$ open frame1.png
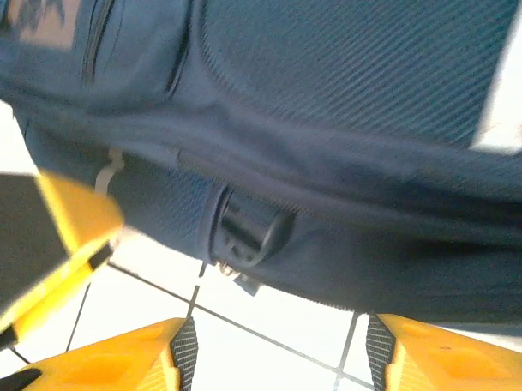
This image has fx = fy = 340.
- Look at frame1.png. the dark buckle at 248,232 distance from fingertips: 6 centimetres
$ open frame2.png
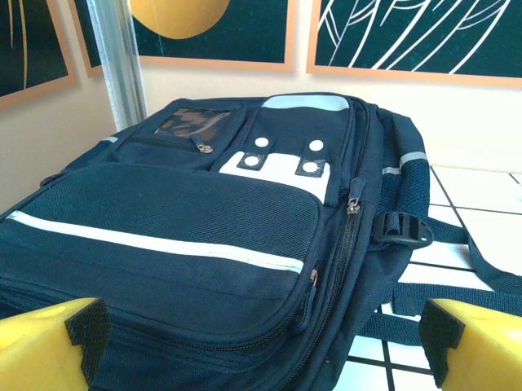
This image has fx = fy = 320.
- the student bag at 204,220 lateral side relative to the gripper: left
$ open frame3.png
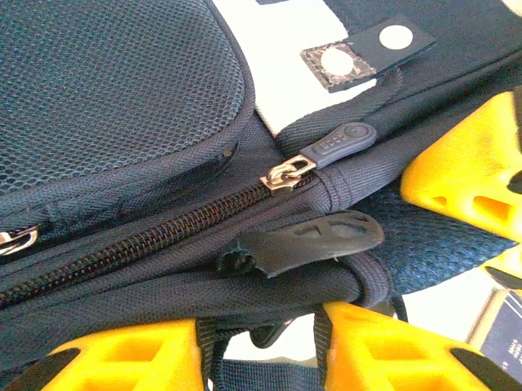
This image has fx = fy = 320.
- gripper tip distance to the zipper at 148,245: 4 centimetres
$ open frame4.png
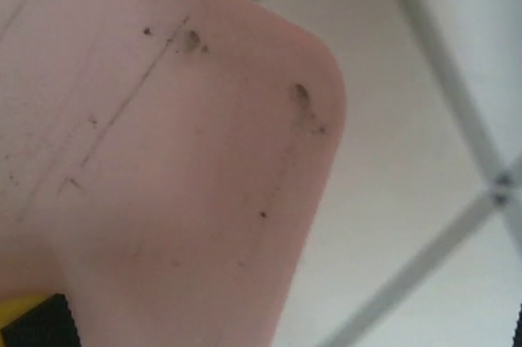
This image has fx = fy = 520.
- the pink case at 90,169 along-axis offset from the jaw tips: 3 centimetres
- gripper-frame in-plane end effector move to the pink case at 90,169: left by 4 centimetres, up by 1 centimetre
